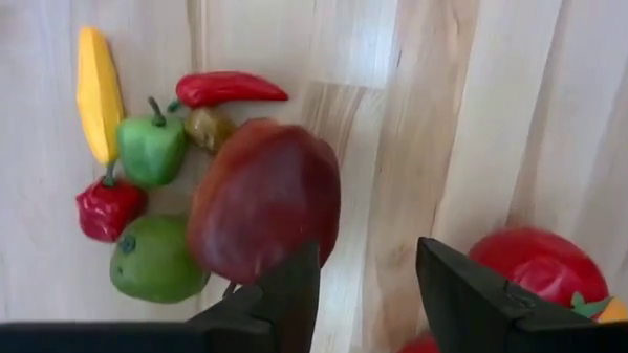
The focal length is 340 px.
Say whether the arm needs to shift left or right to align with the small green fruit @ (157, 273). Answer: left
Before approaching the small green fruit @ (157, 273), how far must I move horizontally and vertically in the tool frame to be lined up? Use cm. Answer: 9.3 centimeters to the left, 3.2 centimeters down
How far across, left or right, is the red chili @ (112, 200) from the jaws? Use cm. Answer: 12.2 centimeters to the left
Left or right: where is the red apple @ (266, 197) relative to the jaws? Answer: left
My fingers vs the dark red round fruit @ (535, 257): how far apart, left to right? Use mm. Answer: 87 millimeters to the right
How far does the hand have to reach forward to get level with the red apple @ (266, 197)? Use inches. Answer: 1.1 inches
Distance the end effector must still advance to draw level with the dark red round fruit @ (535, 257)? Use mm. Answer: 50 millimeters
